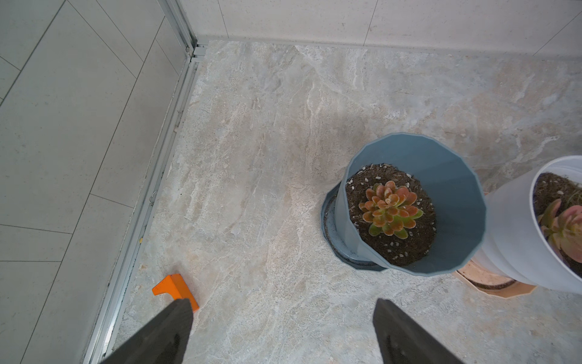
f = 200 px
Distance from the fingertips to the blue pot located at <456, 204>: 237 millimetres.
